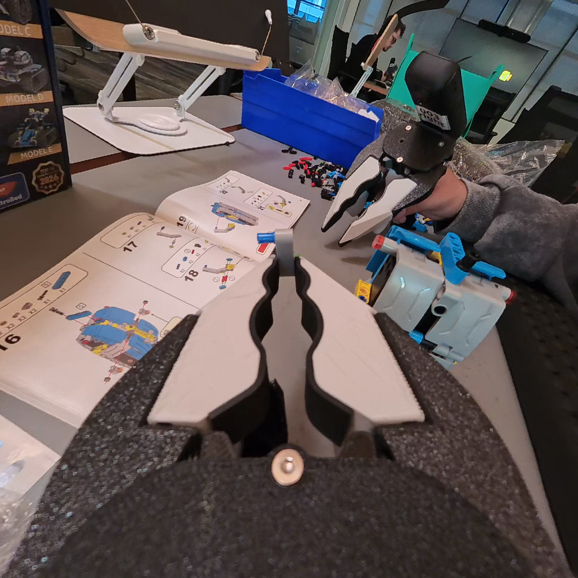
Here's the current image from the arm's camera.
The depth of the open instruction booklet at (109, 287) is 207 millimetres.
Looking through the camera, point (345, 60) is about 2894 millimetres away.
By my estimate, the blue bin at (304, 117) is 550 millimetres from the camera.
The distance of point (88, 96) from the blue bin at (304, 117) is about 2646 millimetres.
Point (431, 96) sits 247 millimetres from the camera.
